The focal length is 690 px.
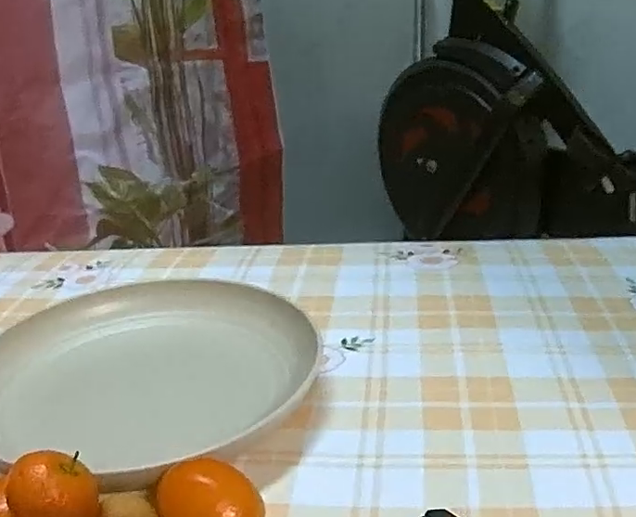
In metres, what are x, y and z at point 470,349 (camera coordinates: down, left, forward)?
(0.050, -0.089, 0.391)

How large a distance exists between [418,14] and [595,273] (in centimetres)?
137.7

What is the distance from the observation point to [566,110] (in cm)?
121.5

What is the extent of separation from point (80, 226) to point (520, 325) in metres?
0.70

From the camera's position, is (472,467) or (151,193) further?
(151,193)

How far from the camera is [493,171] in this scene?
1.38 m

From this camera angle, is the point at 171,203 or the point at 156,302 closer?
the point at 156,302

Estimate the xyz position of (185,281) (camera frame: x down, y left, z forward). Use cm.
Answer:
(1.4, 8.4, 43.7)

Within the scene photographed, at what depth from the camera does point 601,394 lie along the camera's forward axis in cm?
34.2

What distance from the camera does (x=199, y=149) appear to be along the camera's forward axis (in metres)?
1.07

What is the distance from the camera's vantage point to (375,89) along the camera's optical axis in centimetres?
170.4

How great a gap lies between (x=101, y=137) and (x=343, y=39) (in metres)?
0.86

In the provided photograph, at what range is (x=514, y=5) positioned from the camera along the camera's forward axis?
1.25 m

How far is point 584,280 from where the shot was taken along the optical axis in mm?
476

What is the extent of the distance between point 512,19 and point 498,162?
288 millimetres

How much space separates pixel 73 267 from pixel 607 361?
1.358 feet

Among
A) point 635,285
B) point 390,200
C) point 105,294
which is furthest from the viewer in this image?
point 390,200

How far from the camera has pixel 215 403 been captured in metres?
0.35

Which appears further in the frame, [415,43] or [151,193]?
[415,43]

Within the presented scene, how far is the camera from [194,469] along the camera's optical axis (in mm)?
255

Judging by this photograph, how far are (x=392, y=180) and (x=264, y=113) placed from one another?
0.56 metres

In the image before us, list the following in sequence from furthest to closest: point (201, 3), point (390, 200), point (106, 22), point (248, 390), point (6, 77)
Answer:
point (390, 200) → point (201, 3) → point (106, 22) → point (6, 77) → point (248, 390)

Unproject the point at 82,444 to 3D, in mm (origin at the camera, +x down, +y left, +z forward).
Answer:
(90, 115, 317)
